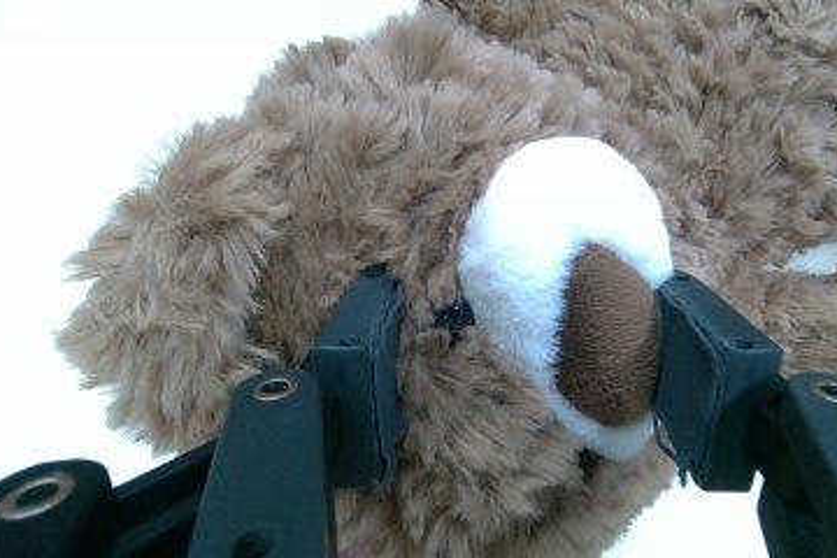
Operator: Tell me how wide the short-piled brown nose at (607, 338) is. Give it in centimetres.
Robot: Approx. 1.8 centimetres
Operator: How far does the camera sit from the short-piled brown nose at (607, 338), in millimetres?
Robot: Approx. 92 millimetres
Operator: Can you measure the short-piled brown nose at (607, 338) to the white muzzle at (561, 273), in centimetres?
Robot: Approx. 1.5 centimetres
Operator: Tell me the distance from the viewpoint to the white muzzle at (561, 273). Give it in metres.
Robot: Approx. 0.094 metres
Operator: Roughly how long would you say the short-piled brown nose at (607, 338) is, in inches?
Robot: Approx. 1.2 inches
